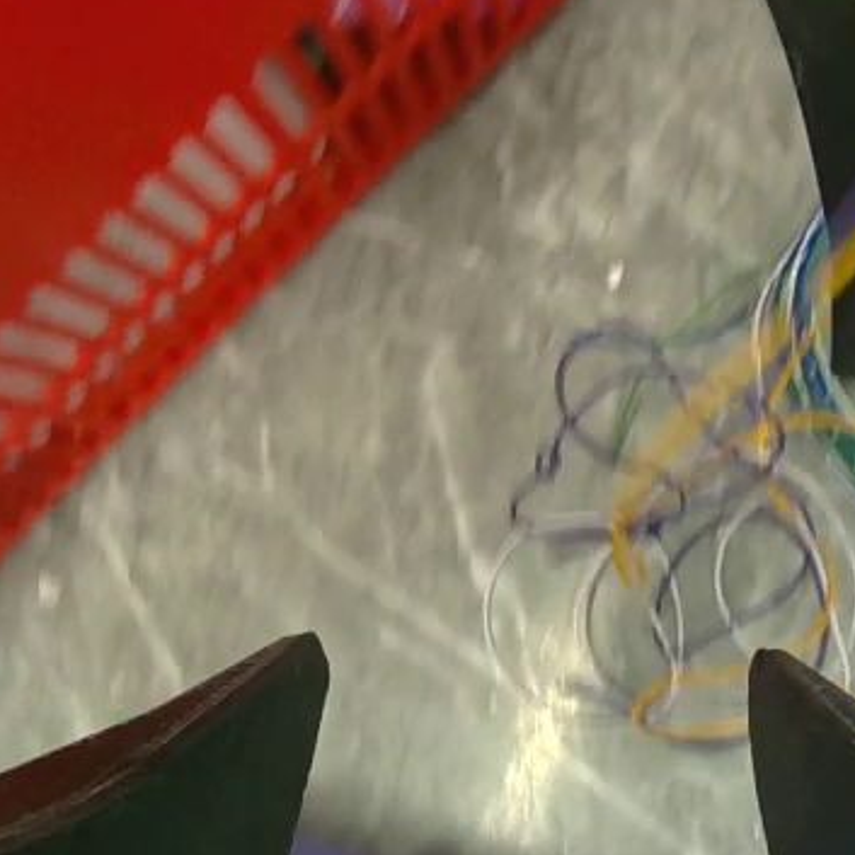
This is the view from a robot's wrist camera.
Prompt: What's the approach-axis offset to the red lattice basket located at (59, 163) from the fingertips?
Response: About 14.0 cm

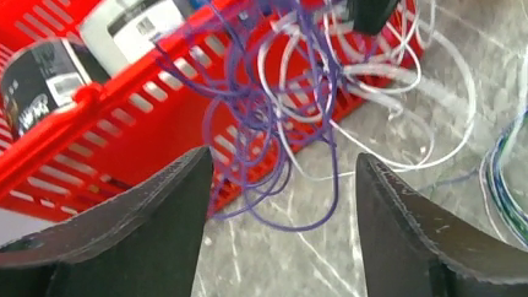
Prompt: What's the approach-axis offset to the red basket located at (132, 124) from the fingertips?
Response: About 16.0 cm

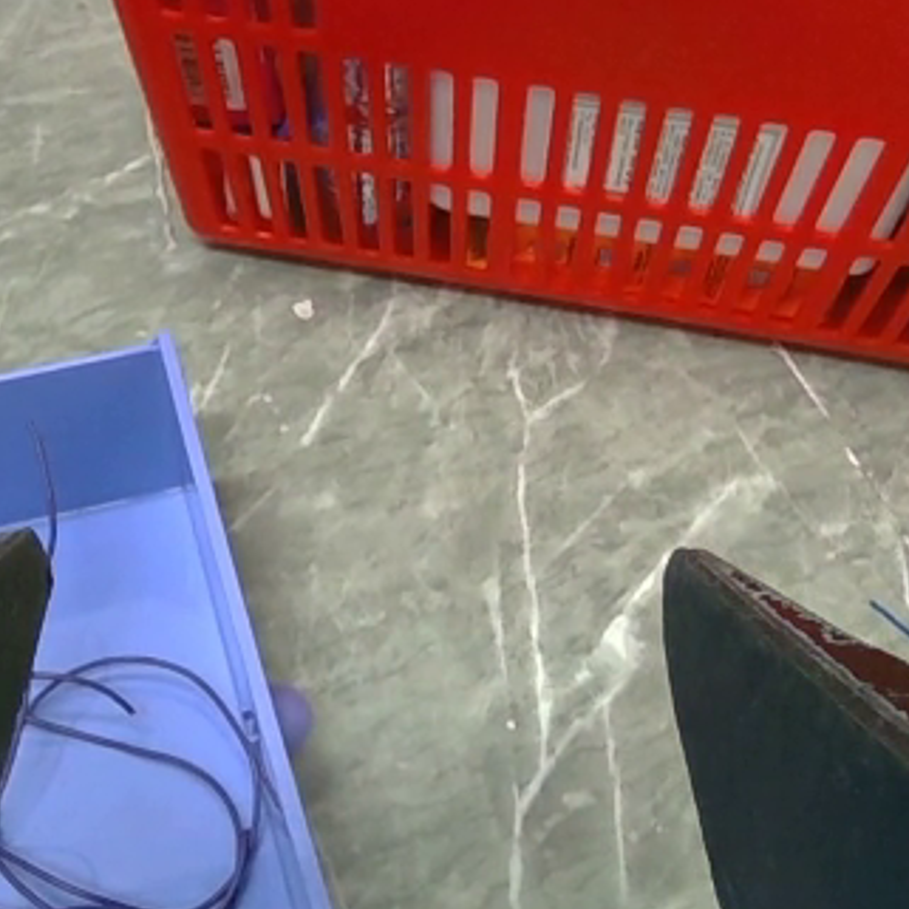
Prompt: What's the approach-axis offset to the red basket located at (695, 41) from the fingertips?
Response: About 21.9 cm

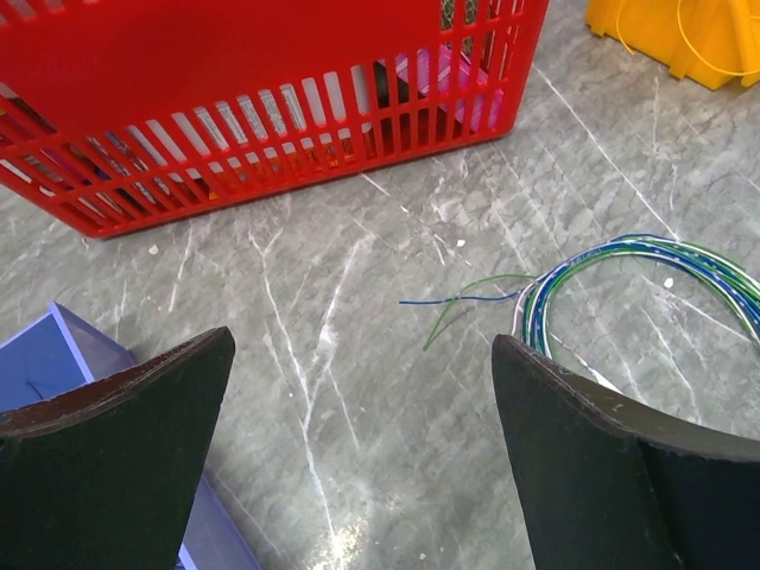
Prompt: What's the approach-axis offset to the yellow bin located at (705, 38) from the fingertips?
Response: About 30.5 cm

